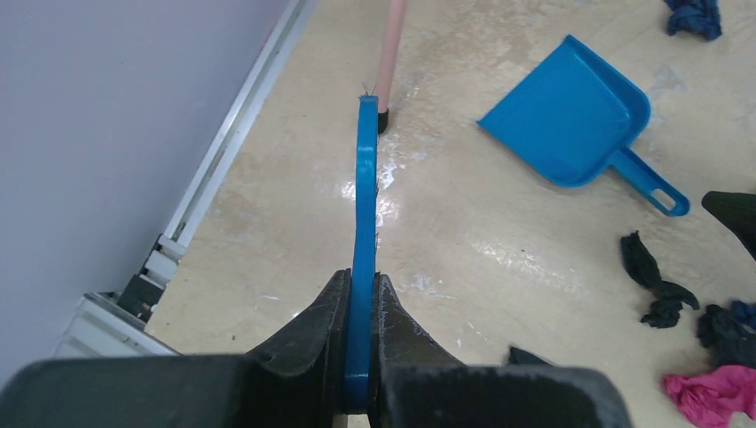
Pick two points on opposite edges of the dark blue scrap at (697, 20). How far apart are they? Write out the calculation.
Actual size: about 4.5 cm
Edges: (669, 20), (719, 20)
Size in the image = 719 - 669 = 50 px
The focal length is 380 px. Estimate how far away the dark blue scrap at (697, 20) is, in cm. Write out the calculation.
Distance from the camera = focal length * actual size / size in the image = 380 * 4.5 / 50 = 34.2 cm
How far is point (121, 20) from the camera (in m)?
0.285
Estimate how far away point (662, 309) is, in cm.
32.0
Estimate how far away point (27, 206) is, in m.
0.285
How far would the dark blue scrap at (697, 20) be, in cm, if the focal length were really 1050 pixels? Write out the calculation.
Distance from the camera = focal length * actual size / size in the image = 1050 * 4.5 / 50 = 94.5 cm
